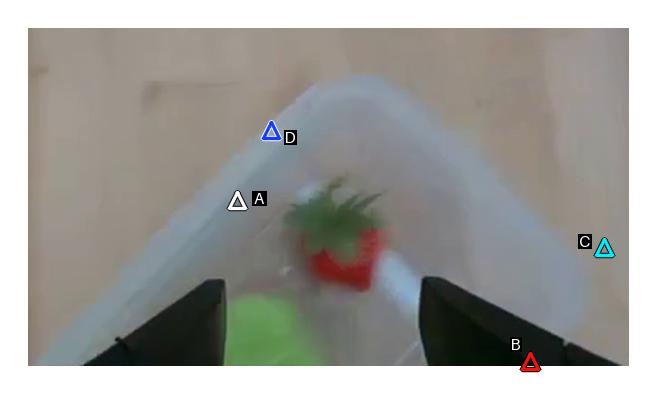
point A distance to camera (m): 0.22
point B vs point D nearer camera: point B
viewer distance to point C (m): 0.24
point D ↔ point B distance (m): 0.17
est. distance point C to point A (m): 0.17
